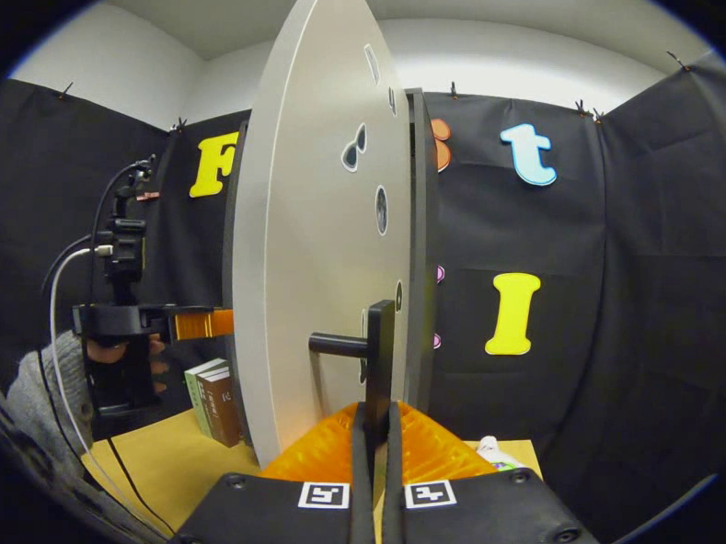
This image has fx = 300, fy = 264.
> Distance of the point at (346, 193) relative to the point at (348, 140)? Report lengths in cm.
3.9 centimetres
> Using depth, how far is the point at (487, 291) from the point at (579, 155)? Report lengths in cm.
64.9 centimetres
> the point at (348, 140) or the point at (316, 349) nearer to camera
the point at (316, 349)
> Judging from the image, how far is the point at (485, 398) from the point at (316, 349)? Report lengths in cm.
99.4 centimetres
